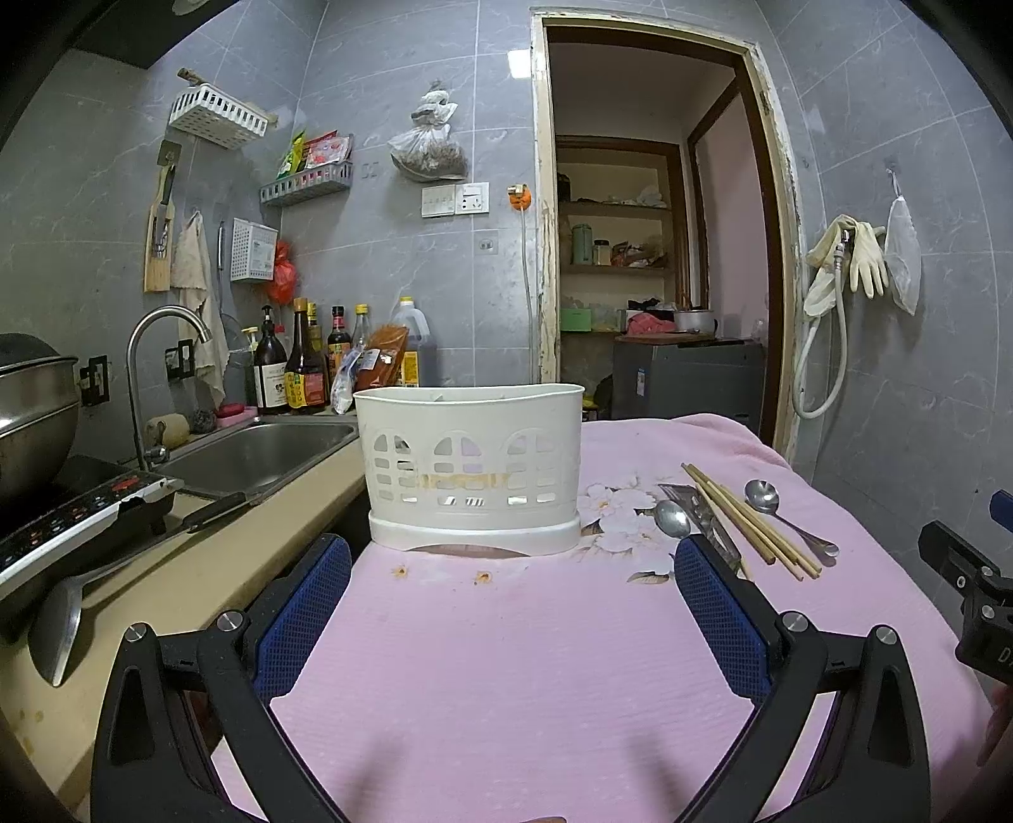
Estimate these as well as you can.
* **the white plastic holder at 462,467 real width:** 7.0 in
* **the pink flower cloth at 490,690 camera depth:** 6.6 in
